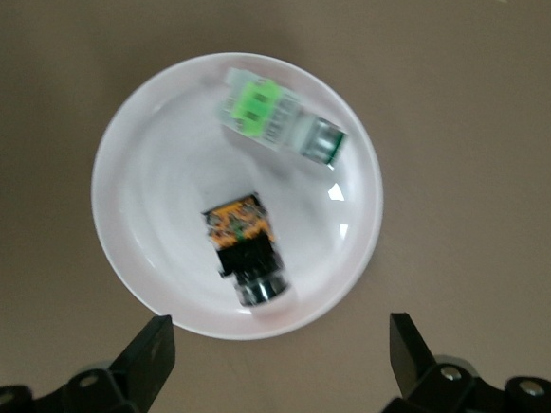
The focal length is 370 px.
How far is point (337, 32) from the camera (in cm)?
24.0
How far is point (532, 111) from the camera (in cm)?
24.5
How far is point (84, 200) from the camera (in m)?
0.25
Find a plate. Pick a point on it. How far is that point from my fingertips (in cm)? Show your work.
Where the fingertips would meet: pixel (281, 320), depth ≈ 16.4 cm
Plate: pixel (141, 196), depth ≈ 24.7 cm
Ahead = object depth - fingertip depth = 24.7 - 16.4 = 8.3 cm
Right of the fingertips ≈ -10.0 cm
Down from the fingertips ≈ -5.3 cm
Distance = sqrt(ahead^2 + right^2 + down^2) = sqrt(8.3^2 + (-10.0)^2 + (-5.3)^2) = 14.0 cm
